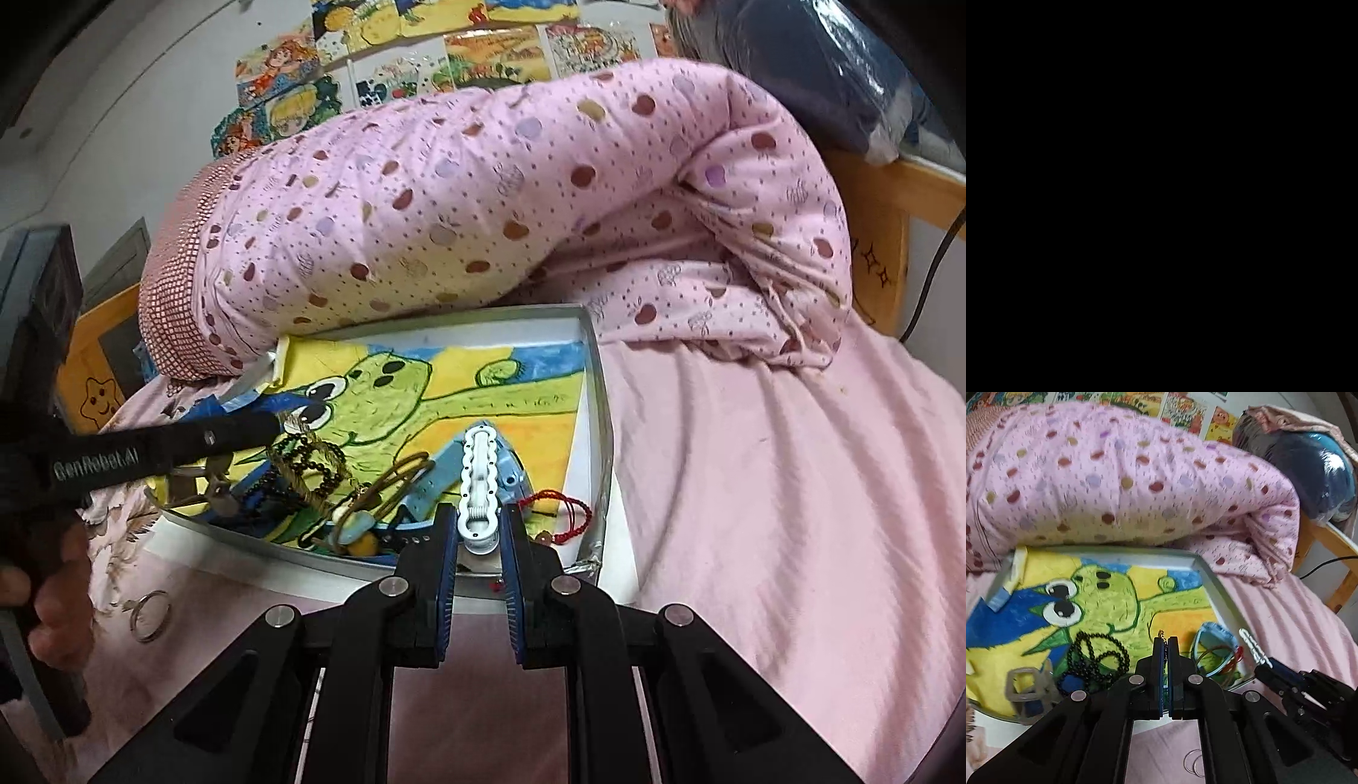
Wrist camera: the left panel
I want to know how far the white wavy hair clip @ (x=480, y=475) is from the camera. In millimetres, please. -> 133
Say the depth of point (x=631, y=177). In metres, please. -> 0.211
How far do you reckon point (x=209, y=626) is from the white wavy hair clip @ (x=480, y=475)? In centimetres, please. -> 18.8
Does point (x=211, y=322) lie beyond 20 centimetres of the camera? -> Yes
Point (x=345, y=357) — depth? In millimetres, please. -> 371
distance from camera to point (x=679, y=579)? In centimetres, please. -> 13.0
